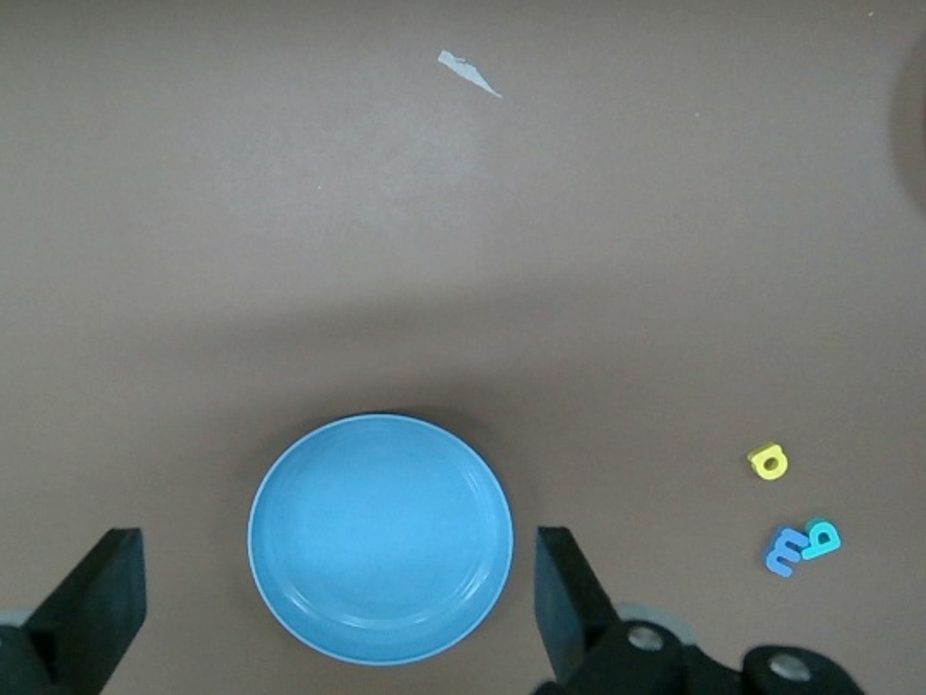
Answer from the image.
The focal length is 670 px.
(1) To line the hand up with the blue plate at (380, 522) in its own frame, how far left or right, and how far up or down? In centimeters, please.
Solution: right by 0.8, down by 14.9
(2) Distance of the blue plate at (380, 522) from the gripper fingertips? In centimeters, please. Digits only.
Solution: 37.2
